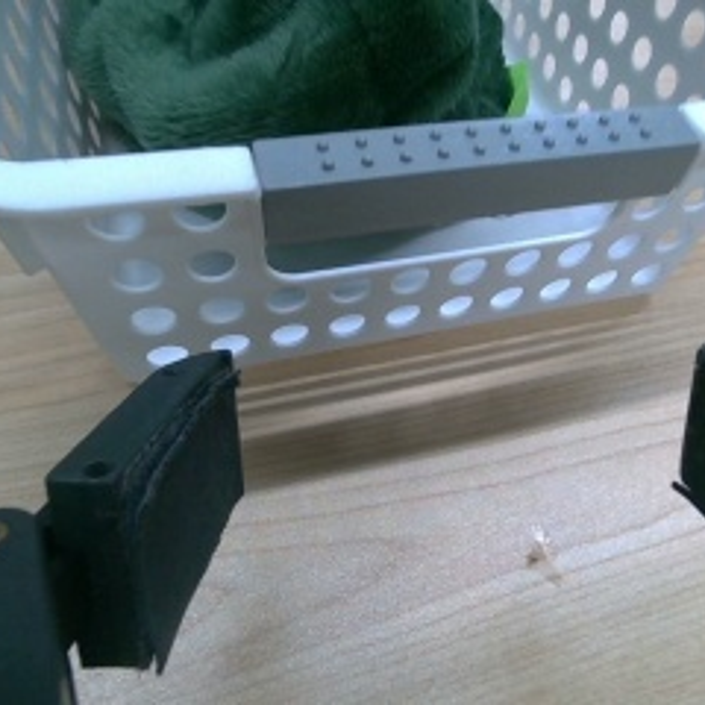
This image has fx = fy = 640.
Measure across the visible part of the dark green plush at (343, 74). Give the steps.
Physical size ≈ 12.5 cm
Opposite edges: (74, 74), (506, 74)
Size in the image = 506 − 74 = 432 px
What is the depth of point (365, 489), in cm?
15.1
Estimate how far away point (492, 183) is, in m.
0.109
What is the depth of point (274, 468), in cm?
15.2
